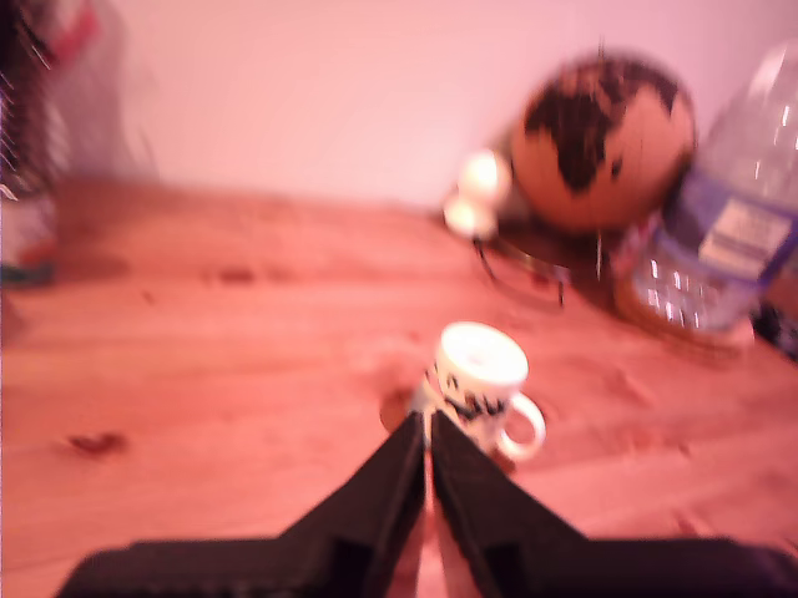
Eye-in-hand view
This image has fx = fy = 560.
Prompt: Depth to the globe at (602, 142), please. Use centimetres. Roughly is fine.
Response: roughly 70 centimetres

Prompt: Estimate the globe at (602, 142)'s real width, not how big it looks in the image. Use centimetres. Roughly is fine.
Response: roughly 21 centimetres

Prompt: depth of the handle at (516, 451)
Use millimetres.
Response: roughly 471 millimetres

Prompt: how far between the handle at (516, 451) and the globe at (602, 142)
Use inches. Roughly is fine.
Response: roughly 17 inches

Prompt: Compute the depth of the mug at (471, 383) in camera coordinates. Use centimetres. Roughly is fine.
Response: roughly 42 centimetres

